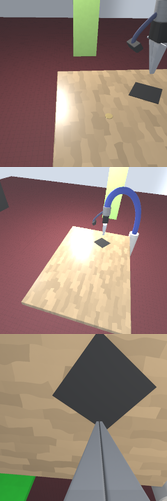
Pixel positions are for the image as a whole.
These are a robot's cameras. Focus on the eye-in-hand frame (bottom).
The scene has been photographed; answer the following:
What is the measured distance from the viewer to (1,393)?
216 millimetres

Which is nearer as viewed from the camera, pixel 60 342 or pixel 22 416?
pixel 60 342

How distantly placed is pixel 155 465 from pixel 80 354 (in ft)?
0.893

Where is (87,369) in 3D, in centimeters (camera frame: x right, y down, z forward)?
(0.6, -6.5, 18.0)

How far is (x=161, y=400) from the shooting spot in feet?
0.652

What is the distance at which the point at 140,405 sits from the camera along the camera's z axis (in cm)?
20.6

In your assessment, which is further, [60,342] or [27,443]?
[27,443]

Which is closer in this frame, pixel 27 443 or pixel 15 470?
pixel 27 443

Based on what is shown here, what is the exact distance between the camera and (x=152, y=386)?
0.186m

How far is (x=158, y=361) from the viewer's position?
6.63 inches

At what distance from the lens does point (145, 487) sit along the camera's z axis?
1.483m

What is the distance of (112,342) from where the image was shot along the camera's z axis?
16.1 cm

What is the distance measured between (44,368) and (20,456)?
20.8cm

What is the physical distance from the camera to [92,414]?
0.727ft

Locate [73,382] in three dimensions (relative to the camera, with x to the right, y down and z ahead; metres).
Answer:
(-0.014, -0.050, 0.193)

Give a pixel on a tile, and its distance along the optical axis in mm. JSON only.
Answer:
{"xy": [103, 383], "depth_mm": 190}

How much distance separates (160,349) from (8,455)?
0.340 metres

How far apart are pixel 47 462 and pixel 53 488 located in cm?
153.8
